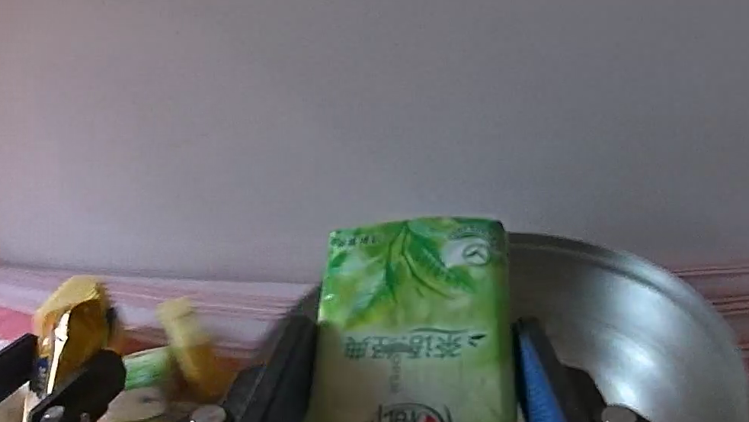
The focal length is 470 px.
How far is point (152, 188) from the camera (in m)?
0.381
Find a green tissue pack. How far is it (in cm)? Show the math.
Position in the image: (412, 352)
Edges: (317, 347), (512, 355)
Size in pixels = √((512 − 317)² + (355 − 347)²) = 195 px
True size ≈ 4.5 cm
Distance from the camera = focal length × true size ÷ size in pixels = 470 × 4.5 ÷ 195 = 10.8 cm
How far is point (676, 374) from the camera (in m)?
0.225
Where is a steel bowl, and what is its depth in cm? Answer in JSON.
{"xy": [669, 344], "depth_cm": 23.4}
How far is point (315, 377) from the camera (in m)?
0.103
